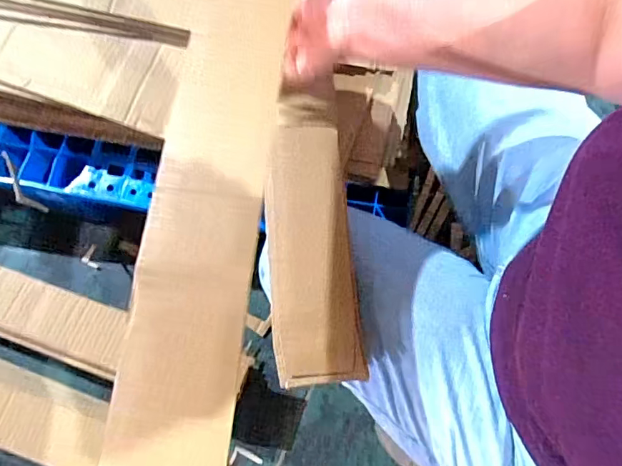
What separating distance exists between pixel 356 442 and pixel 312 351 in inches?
14.56

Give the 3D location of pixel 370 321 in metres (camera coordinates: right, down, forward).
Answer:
(0.060, 0.089, 0.466)

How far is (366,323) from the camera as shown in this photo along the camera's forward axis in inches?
18.35

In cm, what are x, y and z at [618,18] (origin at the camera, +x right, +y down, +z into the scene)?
(23.6, -16.4, 35.6)

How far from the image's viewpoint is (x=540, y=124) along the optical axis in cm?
53.1

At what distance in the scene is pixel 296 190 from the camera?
0.499m

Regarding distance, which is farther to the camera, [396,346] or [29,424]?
[29,424]

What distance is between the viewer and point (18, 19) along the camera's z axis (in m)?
0.594

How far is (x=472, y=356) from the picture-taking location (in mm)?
442

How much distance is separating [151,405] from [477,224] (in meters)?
0.431

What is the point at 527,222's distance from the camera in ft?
1.667

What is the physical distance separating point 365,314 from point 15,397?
0.525 m

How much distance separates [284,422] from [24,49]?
64.1 cm

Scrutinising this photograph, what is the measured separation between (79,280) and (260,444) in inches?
15.67

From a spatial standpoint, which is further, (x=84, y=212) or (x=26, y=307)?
(x=84, y=212)

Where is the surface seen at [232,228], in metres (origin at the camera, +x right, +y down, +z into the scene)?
(-0.053, -0.003, 0.316)

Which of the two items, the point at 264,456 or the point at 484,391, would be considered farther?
the point at 264,456

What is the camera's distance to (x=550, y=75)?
15.44 inches

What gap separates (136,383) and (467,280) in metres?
0.358

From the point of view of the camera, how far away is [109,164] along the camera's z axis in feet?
2.209

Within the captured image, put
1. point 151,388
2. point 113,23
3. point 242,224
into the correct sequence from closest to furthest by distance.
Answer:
point 151,388 < point 242,224 < point 113,23

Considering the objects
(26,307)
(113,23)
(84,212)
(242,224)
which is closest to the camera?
(242,224)

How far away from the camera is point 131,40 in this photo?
58.9cm
